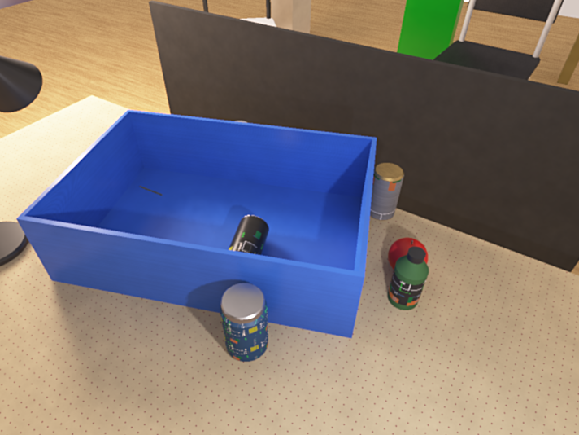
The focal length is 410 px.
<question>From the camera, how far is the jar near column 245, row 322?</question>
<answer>627 millimeters.</answer>
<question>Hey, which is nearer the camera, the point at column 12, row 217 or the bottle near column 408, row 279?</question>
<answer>The bottle near column 408, row 279.</answer>
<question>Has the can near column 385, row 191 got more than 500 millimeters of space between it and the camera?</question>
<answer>Yes.</answer>
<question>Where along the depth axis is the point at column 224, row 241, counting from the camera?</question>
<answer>909 millimeters.</answer>
